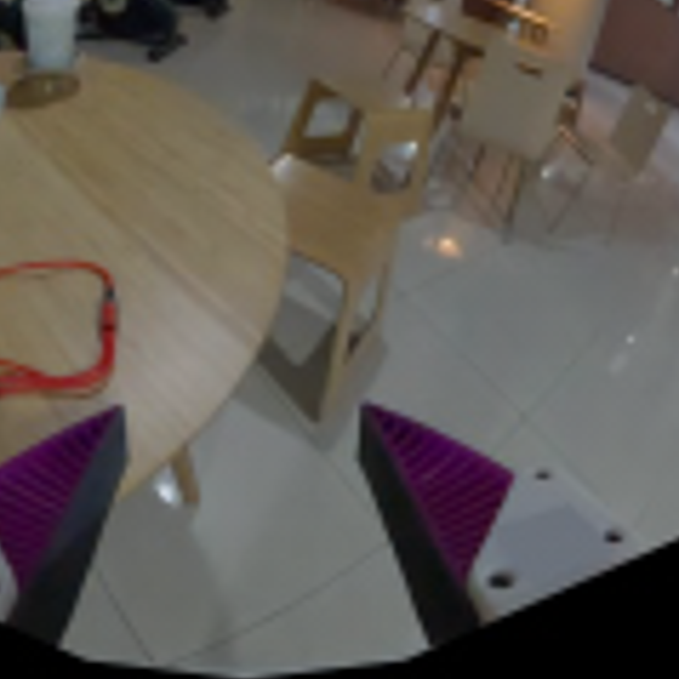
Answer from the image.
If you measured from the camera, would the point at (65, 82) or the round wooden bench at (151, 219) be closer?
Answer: Looks like the round wooden bench at (151, 219).
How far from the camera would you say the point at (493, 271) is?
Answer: I'd estimate 208.3 centimeters.
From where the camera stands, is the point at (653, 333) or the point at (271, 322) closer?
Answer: The point at (271, 322), by the look of it.
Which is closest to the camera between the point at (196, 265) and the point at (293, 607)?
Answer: The point at (196, 265) is closest.
